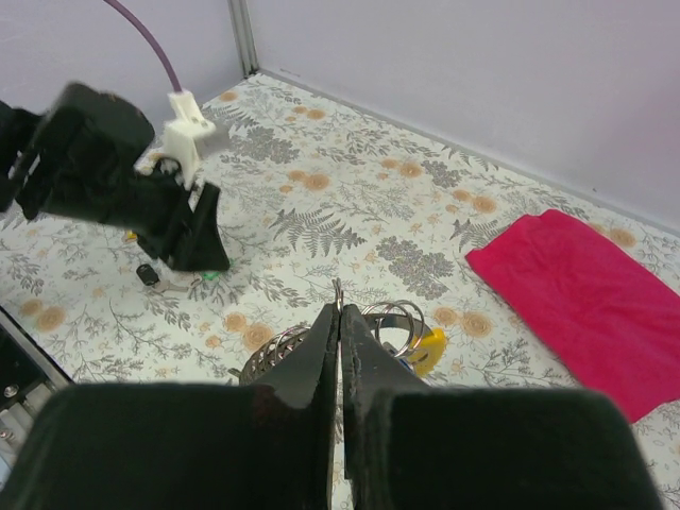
the point at (490, 176) distance from viewpoint: 74.3 centimetres.
the point at (352, 328) depth (from camera): 11.5 centimetres.
the point at (429, 211) depth from viewpoint: 68.8 centimetres.
the point at (541, 73) range from camera: 65.0 centimetres.
farther of the point at (403, 275) and the point at (101, 118): The point at (403, 275).
the point at (473, 58) camera distance: 69.9 centimetres.
